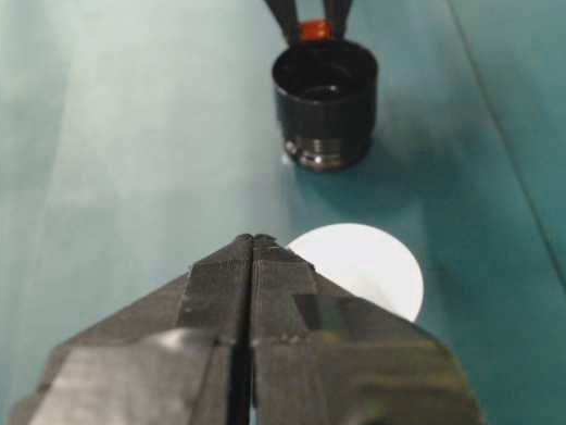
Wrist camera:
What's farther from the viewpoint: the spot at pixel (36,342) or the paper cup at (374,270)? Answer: the spot at pixel (36,342)
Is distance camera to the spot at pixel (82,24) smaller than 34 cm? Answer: no
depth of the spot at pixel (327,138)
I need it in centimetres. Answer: 44.9 cm
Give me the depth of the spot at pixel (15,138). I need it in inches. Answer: 22.1 in
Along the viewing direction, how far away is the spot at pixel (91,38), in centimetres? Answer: 65.0 cm
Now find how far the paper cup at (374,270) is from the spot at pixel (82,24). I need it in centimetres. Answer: 44.8 cm
